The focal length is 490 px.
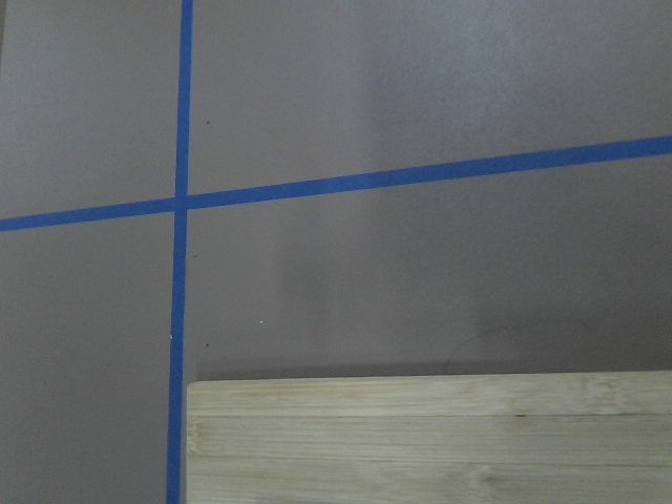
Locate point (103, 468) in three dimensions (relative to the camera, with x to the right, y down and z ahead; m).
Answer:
(-0.160, 0.149, 0.331)

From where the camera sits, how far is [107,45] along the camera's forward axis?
394mm

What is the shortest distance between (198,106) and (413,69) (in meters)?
0.157

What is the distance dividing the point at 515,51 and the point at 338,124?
0.382ft

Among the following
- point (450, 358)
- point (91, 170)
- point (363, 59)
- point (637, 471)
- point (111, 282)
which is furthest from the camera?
point (91, 170)

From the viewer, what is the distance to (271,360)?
1.010 feet

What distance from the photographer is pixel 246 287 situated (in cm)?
32.2

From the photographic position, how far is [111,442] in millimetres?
333

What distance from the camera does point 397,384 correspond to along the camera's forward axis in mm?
266

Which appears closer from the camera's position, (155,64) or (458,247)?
(458,247)

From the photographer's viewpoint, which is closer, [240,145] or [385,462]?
[385,462]

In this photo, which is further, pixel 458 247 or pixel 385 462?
pixel 458 247

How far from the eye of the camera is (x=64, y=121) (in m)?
0.394

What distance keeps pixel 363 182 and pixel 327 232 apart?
0.131 feet

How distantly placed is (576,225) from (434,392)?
0.121m

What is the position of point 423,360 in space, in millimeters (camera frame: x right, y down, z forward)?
(50, 64, 281)

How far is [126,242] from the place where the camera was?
356 millimetres

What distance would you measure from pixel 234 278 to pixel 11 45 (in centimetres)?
31.5

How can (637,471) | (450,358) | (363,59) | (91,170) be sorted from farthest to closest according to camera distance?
(91,170) > (363,59) > (450,358) > (637,471)

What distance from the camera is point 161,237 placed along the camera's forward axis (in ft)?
1.141

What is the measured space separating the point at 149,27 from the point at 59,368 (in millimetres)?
270

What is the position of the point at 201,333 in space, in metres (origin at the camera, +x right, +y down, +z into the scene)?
(-0.091, 0.056, 0.326)

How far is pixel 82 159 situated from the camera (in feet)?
1.252
